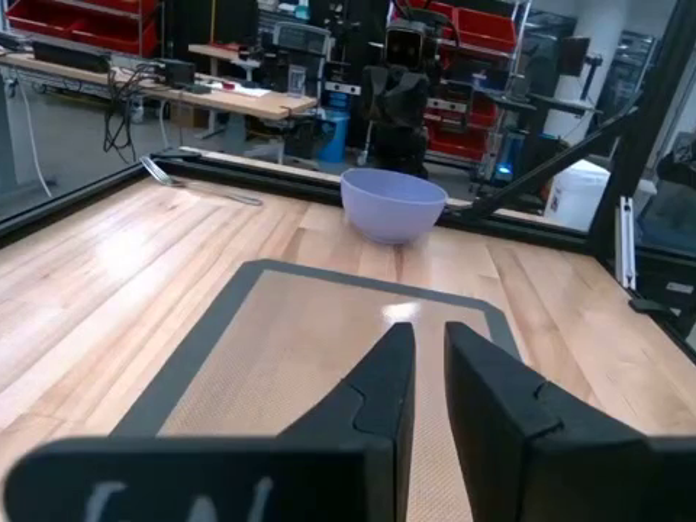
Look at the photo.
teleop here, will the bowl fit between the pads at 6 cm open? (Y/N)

N

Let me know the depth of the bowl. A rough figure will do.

60 cm

